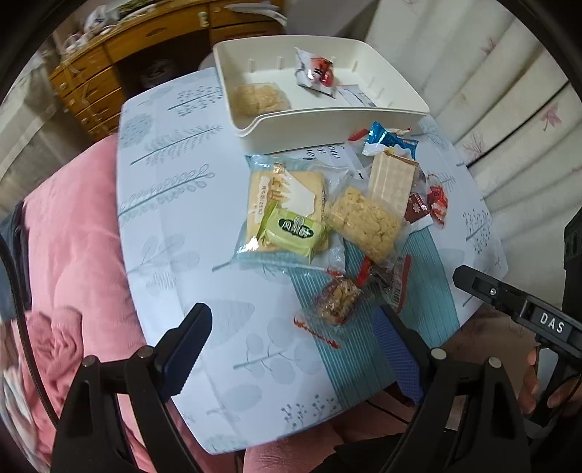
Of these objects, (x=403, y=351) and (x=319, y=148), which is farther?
(x=319, y=148)

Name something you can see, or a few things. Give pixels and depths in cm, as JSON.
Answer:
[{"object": "table", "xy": [174, 232], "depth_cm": 26.0}]

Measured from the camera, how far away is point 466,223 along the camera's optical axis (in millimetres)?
321

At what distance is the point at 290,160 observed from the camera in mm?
283

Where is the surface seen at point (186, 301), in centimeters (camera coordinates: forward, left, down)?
(24.2, 12.3, 6.5)

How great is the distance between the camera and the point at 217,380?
22.2 centimetres

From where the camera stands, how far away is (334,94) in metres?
0.35

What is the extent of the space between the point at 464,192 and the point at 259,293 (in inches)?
16.78

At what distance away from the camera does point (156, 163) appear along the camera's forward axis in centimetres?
28.1

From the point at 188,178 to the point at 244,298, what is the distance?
0.18 meters

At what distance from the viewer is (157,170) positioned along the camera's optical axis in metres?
0.28

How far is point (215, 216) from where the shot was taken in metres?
0.27

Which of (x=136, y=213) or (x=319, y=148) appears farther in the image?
(x=319, y=148)

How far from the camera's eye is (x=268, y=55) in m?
0.32

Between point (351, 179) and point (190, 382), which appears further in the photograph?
point (351, 179)

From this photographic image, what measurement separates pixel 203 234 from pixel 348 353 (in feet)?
0.76

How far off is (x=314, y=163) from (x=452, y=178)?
298 millimetres

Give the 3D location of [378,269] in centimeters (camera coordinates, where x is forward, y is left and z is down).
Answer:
(24.4, -10.2, 2.6)
